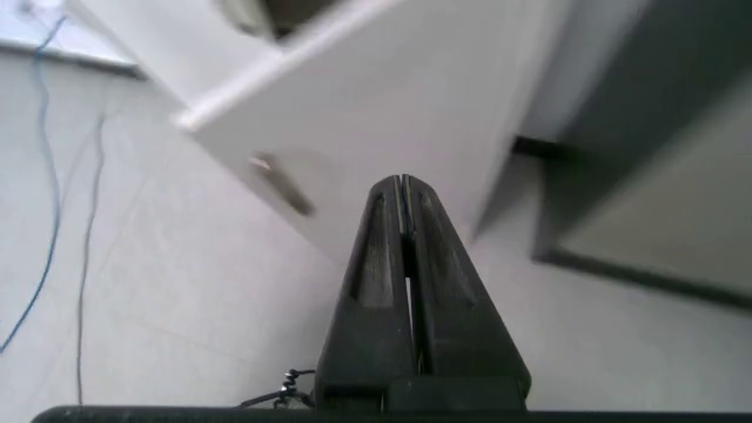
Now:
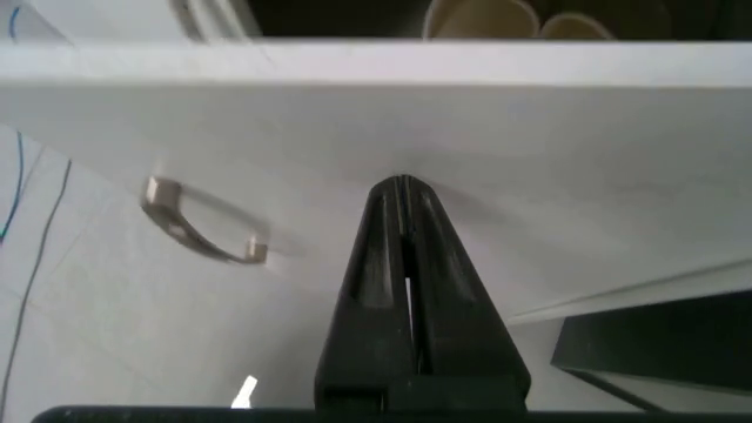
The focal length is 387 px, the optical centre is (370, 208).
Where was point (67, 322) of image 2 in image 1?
[119, 310]
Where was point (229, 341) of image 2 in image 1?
[259, 299]
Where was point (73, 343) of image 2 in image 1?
[127, 326]
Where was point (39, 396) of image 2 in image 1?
[107, 374]
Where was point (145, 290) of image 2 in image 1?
[180, 272]
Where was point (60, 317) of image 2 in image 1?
[112, 307]
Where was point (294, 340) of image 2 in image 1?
[314, 287]
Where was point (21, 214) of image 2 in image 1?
[63, 230]
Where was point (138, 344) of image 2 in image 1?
[182, 317]
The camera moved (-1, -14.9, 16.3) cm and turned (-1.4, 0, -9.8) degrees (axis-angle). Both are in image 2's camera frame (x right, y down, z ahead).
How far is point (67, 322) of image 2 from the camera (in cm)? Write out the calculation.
In image 1: (119, 310)
Lens distortion: small
With the camera's turn undone = (119, 310) rotated by (1.4, 0, 9.8) degrees = (107, 256)
Shift in y = 256 - 322 = -66 px
Pixels from centre = 256 - 208 = 48 px
Depth = (focal length · move down - pixels from centre · move ahead) / shift = (387 · (-14.9) - 48 · 16.3) / (-66) = (-5766.3 - 782.4) / (-66) = -6548.7 / (-66) = 99.2 cm
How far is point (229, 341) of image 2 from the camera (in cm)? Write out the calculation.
In image 1: (259, 299)
Lens distortion: small
With the camera's turn undone = (259, 299) rotated by (1.4, 0, 9.8) degrees = (247, 269)
Shift in y = 269 - 341 = -72 px
Pixels from centre = 269 - 208 = 61 px
Depth = (focal length · move down - pixels from centre · move ahead) / shift = (387 · (-14.9) - 61 · 16.3) / (-72) = (-5766.3 - 994.3) / (-72) = -6760.6 / (-72) = 93.9 cm
